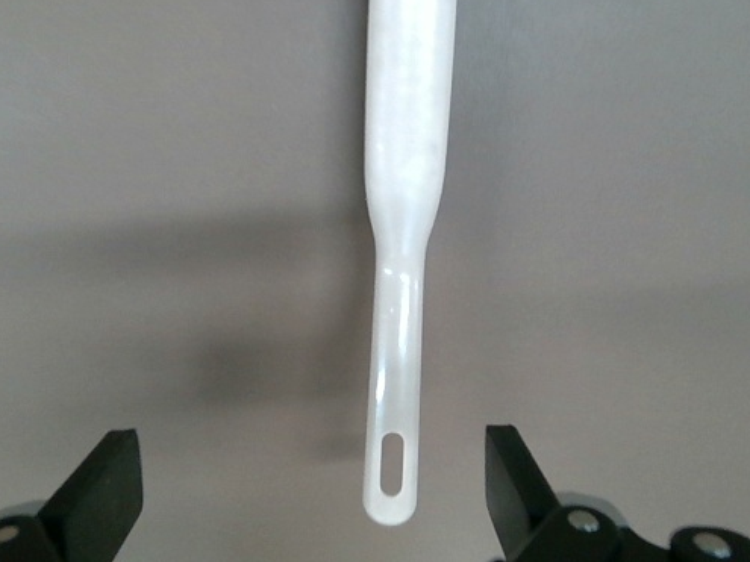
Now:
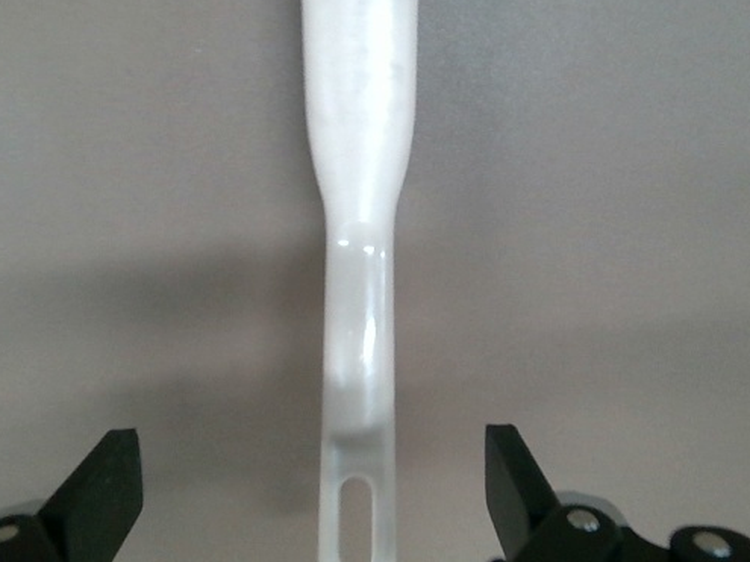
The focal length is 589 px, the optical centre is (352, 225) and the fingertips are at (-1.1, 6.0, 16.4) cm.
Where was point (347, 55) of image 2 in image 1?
[397, 136]
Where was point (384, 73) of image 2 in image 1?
[424, 150]
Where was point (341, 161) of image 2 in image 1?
[389, 211]
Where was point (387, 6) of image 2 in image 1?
[428, 101]
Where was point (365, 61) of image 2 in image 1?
[411, 140]
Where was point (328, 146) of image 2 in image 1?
[380, 198]
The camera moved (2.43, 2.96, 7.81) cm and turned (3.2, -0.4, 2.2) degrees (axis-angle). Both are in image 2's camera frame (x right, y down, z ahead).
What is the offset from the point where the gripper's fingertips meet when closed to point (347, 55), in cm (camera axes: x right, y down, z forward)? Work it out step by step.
In image 1: (397, 136)
Lens distortion: small
Without the rotation = (397, 136) rotated by (-3.2, 0.4, -2.2) degrees = (398, 168)
Disparity in y = 168 - 55 = 113 px
Pixels from centre = 168 - 225 = -57 px
Depth = (focal length * move down - pixels from centre * move ahead) / disparity = (589 * 2.96 - (-57) * 7.81) / 113 = (1743.44 - (-445.17)) / 113 = 2188.61 / 113 = 19.4 cm
Right of the camera = (x - centre x) * depth / focal length = (347 - 352) * 19.4 / 589 = -0.2 cm
Down from the camera = (y - centre y) * depth / focal length = (55 - 225) * 19.4 / 589 = -5.6 cm
From the fingertips = (right, down, depth) - fingertips = (-0.2, -5.6, 19.4) - (-1.1, 6.0, 16.4) = (0.9, -11.6, 3.0) cm
If I closed now, would that point be between the fingertips? no
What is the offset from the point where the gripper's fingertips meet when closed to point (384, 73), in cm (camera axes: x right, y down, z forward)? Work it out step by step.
In image 1: (424, 150)
Lens distortion: small
Without the rotation = (424, 150) rotated by (-3.2, 0.4, -2.2) degrees = (425, 180)
Disparity in y = 180 - 73 = 107 px
Pixels from centre = 180 - 225 = -45 px
Depth = (focal length * move down - pixels from centre * move ahead) / disparity = (589 * 2.96 - (-45) * 7.81) / 107 = (1743.44 - (-351.45)) / 107 = 2094.89 / 107 = 19.6 cm
Right of the camera = (x - centre x) * depth / focal length = (384 - 352) * 19.6 / 589 = 1.1 cm
Down from the camera = (y - centre y) * depth / focal length = (73 - 225) * 19.6 / 589 = -5.1 cm
From the fingertips = (right, down, depth) - fingertips = (1.1, -5.1, 19.6) - (-1.1, 6.0, 16.4) = (2.2, -11.1, 3.2) cm
If I closed now, would that point be between the fingertips? no
